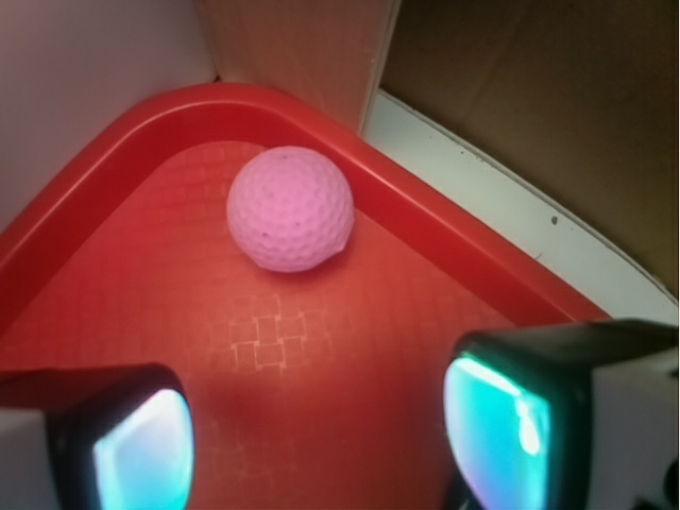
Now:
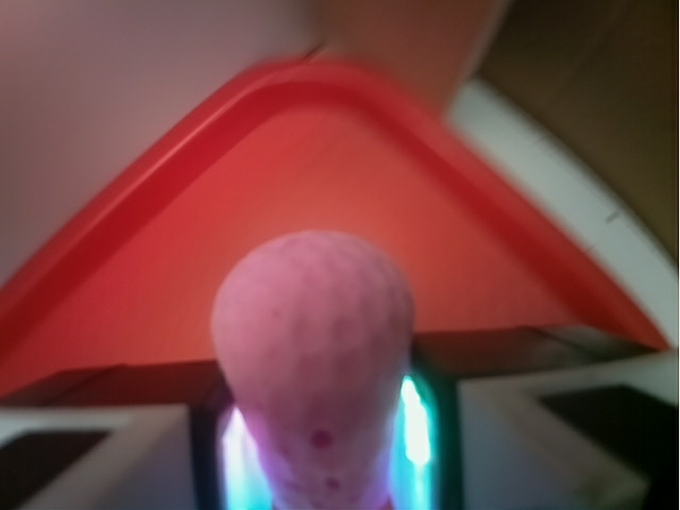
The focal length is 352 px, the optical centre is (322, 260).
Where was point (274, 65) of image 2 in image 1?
[159, 102]
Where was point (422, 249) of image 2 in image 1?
[356, 287]
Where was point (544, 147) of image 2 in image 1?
[470, 157]
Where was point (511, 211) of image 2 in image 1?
[446, 232]
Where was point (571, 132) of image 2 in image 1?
[495, 137]
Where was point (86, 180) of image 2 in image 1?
out of view
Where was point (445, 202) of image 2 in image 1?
[374, 231]
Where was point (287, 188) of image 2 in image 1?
[191, 239]
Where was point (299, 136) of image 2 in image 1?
[199, 178]
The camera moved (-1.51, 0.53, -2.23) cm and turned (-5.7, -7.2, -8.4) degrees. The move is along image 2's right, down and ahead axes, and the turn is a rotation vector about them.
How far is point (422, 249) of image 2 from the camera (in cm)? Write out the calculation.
Match in image 1: (356, 287)
Lens distortion: small
Without the rotation = (356, 287) rotated by (5.7, 7.2, 8.4) degrees = (399, 260)
Shift in x = 399 - 422 = -23 px
Pixels from centre = 399 - 322 = 77 px
Depth = (focal length * move right - pixels from centre * move ahead) / shift = (352 * (-1.51) - 77 * (-2.23)) / (-23) = (-531.52 - (-171.71)) / (-23) = -359.81 / (-23) = 15.6 cm
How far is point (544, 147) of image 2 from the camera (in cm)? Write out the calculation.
Match in image 1: (470, 157)
Lens distortion: too large to triangulate
Estimated depth ≈ 16.4 cm
